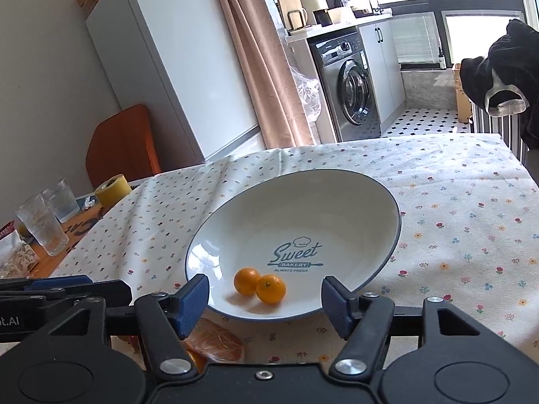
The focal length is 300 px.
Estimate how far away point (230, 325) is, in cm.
24.9
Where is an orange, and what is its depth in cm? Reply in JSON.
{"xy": [271, 288], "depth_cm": 23.9}
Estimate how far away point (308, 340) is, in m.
0.213
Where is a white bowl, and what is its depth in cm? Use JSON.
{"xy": [302, 227], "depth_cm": 32.4}
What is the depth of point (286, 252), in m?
0.300
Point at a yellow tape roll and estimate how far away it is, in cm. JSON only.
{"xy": [114, 189], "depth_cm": 59.4}
